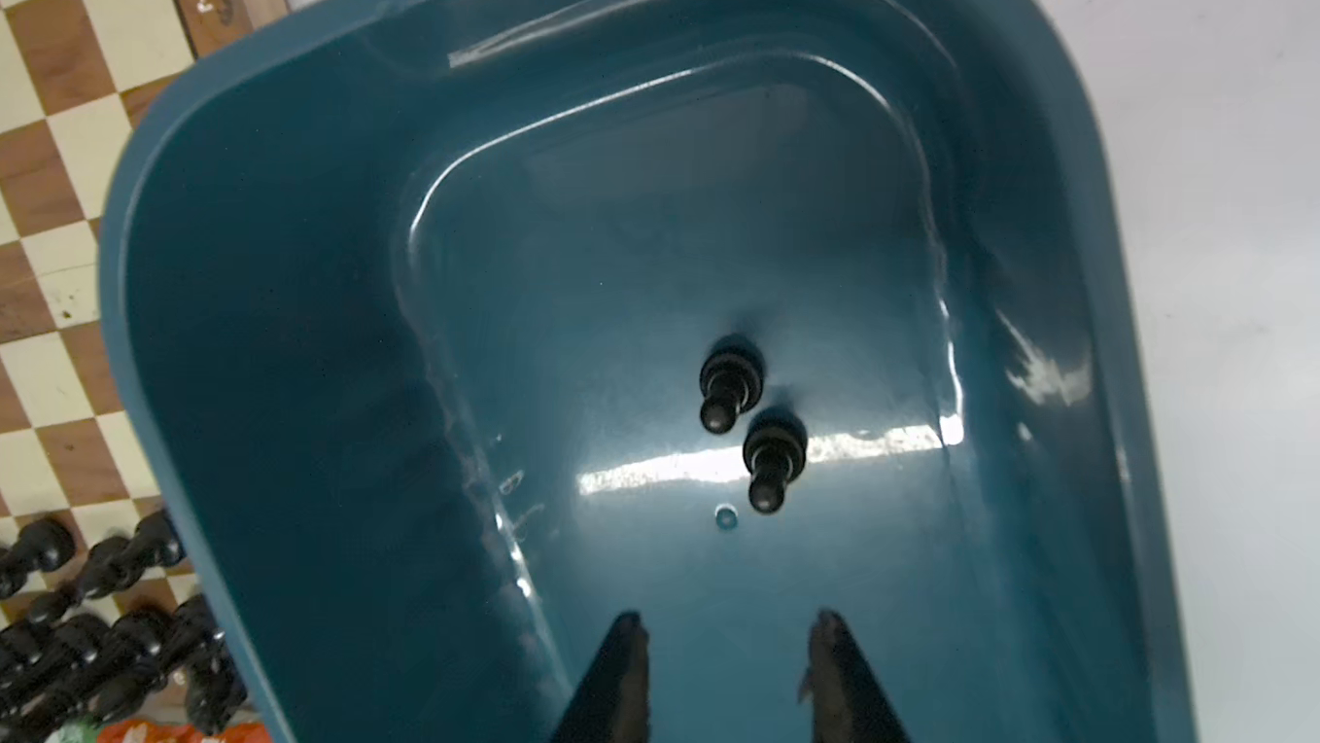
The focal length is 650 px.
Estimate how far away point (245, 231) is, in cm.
12.3
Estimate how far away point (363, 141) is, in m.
0.134
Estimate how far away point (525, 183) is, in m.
0.161
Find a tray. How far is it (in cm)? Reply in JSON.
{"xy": [268, 331], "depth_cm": 13.1}
